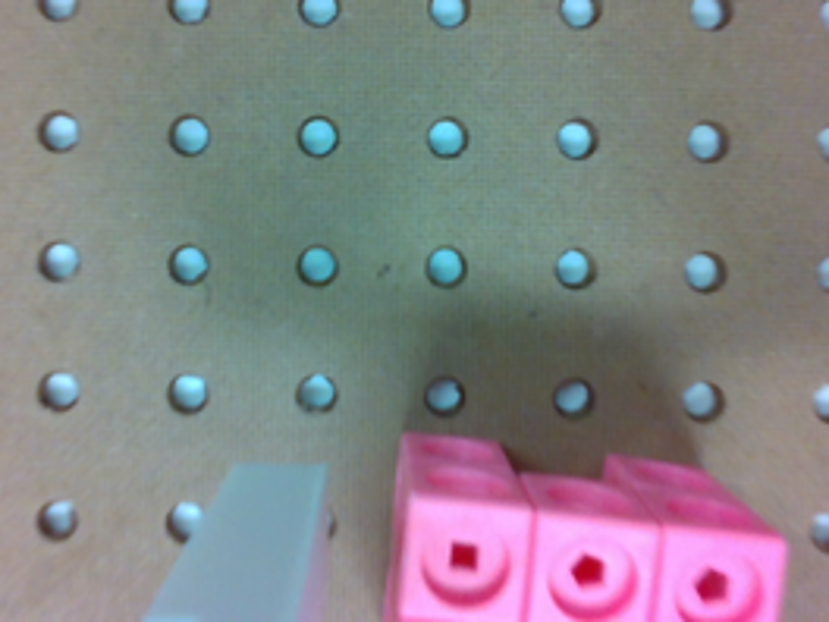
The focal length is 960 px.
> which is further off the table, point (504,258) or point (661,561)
point (661,561)
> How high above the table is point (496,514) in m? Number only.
0.041
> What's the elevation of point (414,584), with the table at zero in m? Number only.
0.041
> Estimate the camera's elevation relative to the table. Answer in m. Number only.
0.189
